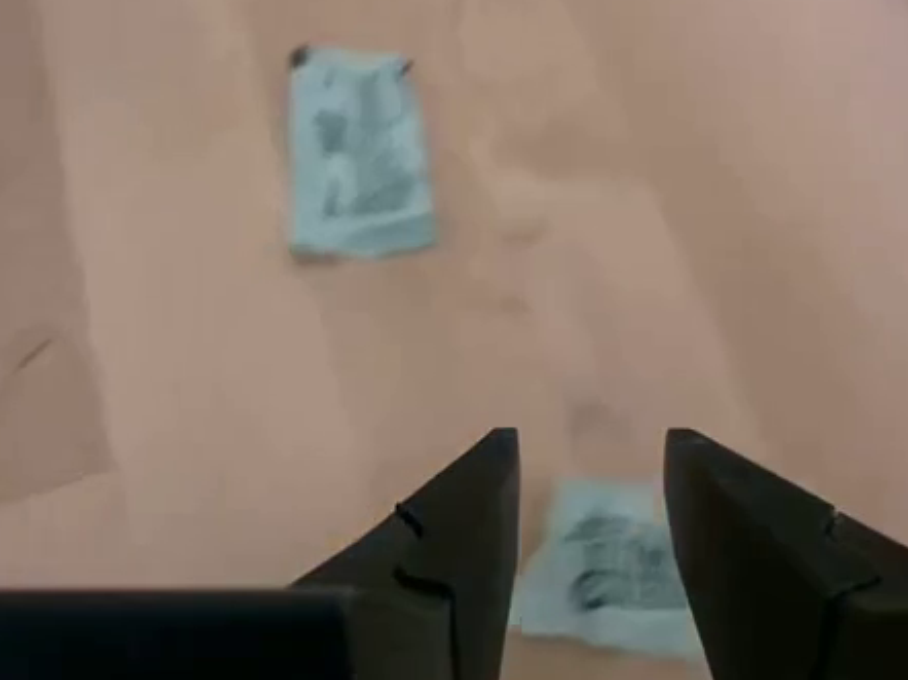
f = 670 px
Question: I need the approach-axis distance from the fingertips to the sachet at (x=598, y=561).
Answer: About 2.4 centimeters.

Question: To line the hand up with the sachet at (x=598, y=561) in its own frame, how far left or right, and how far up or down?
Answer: Right by 0.5 centimeters, down by 4.0 centimeters.

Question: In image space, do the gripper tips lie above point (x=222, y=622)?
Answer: Yes.

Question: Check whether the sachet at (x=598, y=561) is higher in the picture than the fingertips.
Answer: No.

